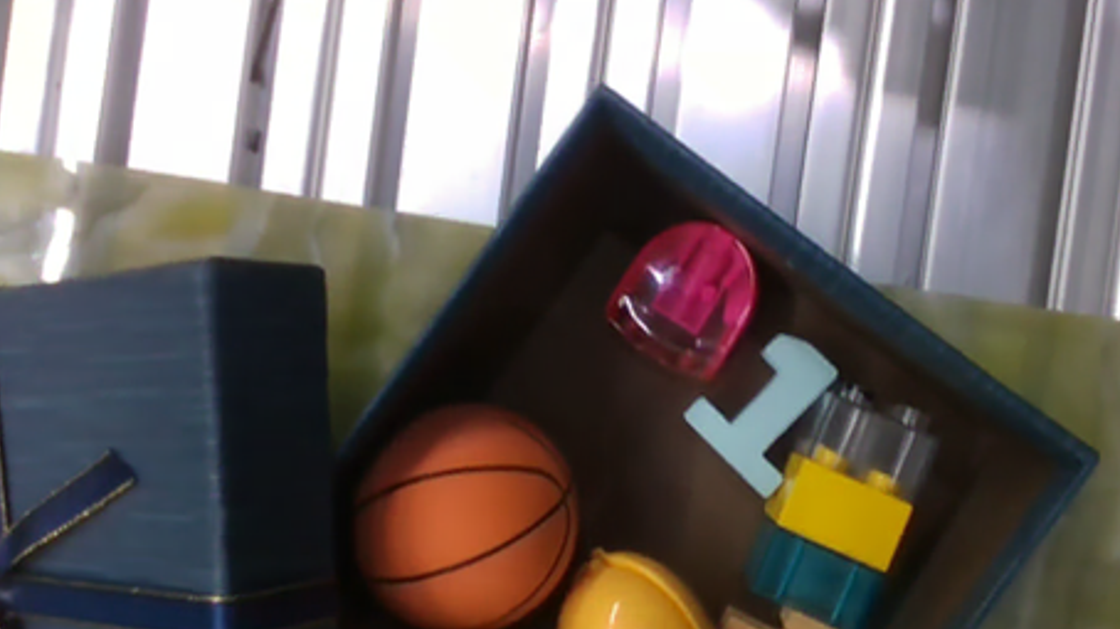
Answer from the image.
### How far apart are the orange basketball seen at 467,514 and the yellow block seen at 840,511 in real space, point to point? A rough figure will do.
0.10 meters

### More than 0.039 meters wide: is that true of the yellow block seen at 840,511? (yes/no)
no

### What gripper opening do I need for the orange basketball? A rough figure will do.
0.06 meters

